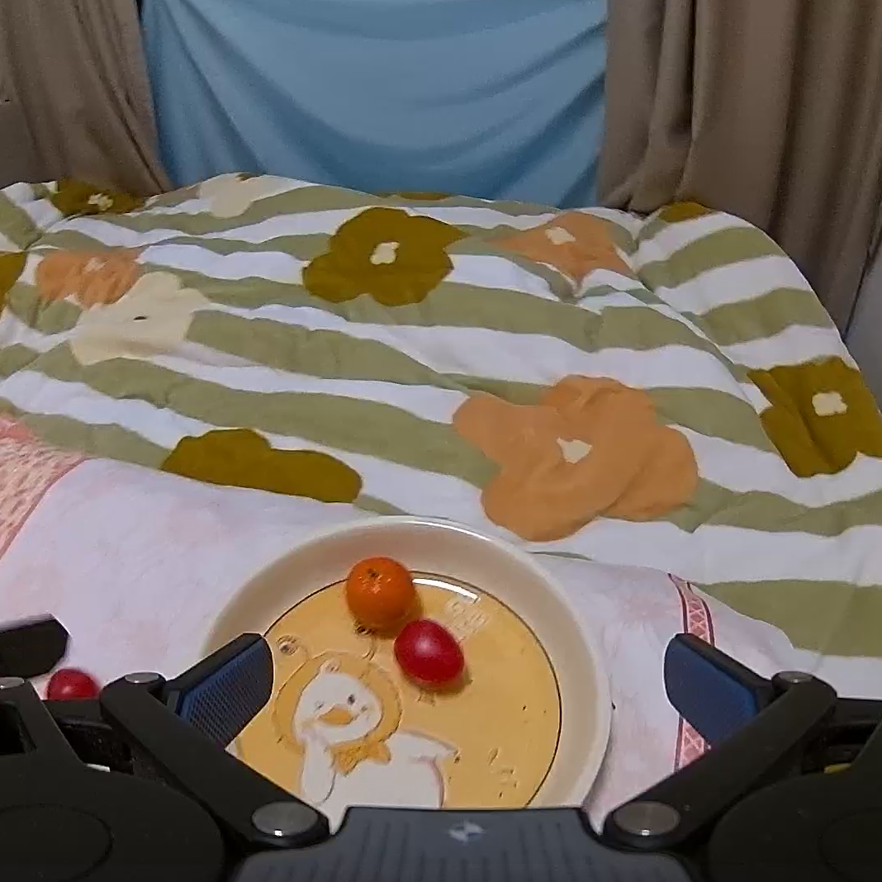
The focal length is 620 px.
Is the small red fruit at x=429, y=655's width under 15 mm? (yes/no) No
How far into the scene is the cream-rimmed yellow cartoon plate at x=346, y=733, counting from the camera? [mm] The depth is 286 mm.
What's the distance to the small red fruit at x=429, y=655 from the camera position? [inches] I'd say 11.5 in.
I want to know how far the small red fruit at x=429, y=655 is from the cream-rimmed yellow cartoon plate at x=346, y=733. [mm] I'd say 58 mm.
